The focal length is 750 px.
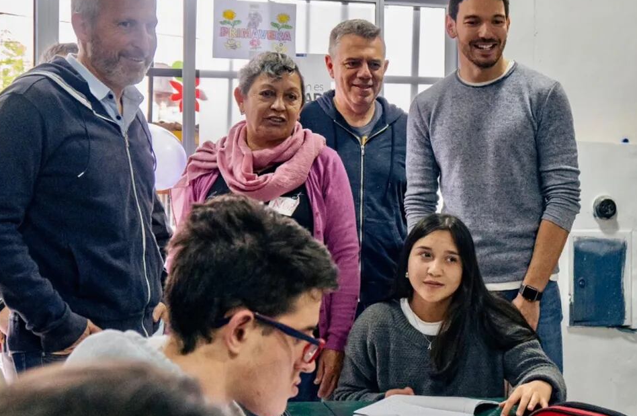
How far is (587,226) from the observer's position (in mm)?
3737

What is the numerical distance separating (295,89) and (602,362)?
235 cm

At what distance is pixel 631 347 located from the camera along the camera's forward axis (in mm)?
3759

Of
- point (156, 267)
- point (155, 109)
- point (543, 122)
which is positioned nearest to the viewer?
point (156, 267)

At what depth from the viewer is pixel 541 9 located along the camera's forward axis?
3.81 metres

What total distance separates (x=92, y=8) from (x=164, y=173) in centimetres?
149

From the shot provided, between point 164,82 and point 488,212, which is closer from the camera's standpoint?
point 488,212

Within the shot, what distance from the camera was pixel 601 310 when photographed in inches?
147

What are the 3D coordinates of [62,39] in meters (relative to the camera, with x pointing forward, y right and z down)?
(3.53, -1.21, -0.80)

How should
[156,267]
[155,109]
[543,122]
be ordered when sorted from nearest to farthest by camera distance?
[156,267] → [543,122] → [155,109]

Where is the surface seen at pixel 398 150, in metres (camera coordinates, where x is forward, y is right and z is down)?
(2.51, 0.27, -0.19)

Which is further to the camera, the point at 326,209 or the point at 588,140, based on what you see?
the point at 588,140

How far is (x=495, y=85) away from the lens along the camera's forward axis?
225cm

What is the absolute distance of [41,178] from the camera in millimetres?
1560

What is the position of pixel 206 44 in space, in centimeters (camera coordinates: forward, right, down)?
(367, -55, -80)

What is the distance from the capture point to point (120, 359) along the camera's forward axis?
13.7 inches

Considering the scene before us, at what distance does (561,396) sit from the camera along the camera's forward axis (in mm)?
1896

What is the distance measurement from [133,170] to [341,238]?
2.42 ft

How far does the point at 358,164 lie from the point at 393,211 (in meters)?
0.19

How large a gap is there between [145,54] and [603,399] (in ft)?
9.77

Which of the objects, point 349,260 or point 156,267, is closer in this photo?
point 156,267

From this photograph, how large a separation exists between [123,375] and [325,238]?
1954 millimetres

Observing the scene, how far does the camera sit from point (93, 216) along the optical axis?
1613 millimetres
